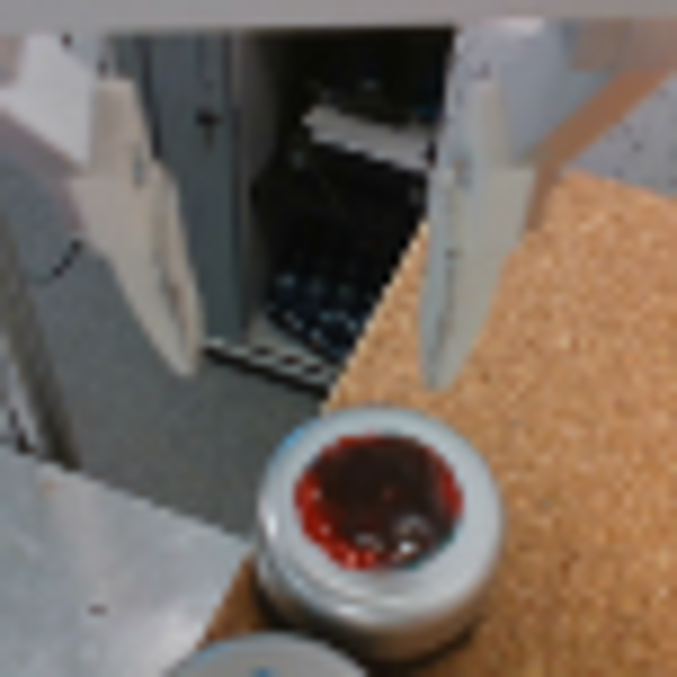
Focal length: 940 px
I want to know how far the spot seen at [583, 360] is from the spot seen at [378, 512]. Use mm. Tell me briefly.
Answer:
Straight line: 124 mm.
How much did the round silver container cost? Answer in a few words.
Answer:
Can't tell from the photo
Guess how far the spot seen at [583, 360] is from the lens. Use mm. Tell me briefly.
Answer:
Close to 333 mm.
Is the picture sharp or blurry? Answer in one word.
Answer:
Blurry
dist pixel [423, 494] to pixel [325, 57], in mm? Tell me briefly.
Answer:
About 1451 mm, straight-line.
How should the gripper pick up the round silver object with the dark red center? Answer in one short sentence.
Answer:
Lower the open fingers around its sides, close them gently and lift it straight up.
